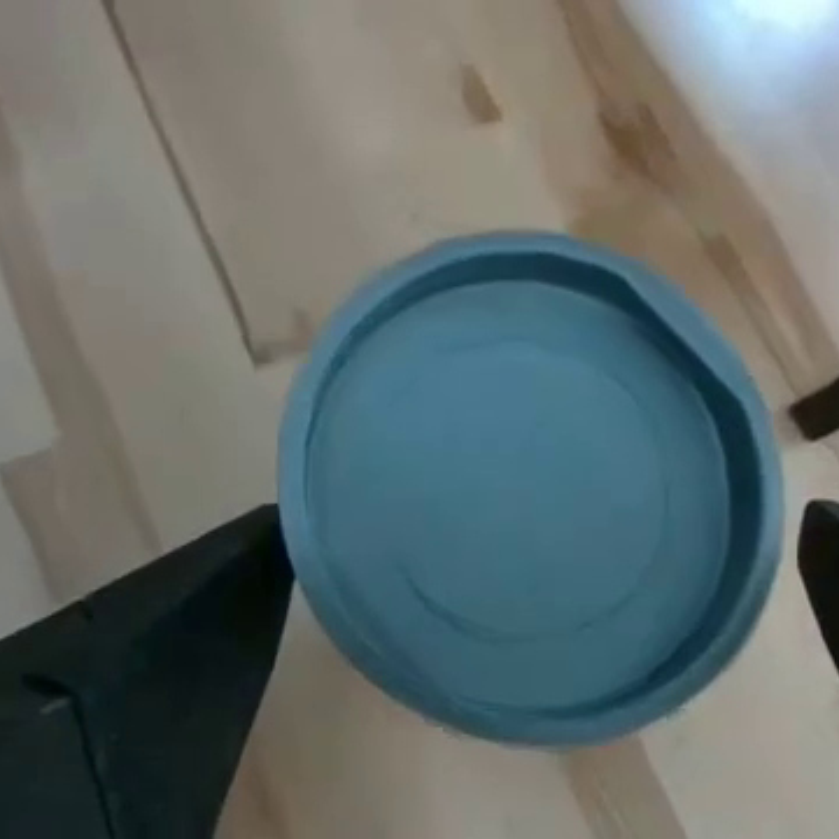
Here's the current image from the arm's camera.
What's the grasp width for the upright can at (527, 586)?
2.5 in
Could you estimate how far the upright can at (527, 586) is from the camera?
3.7 in
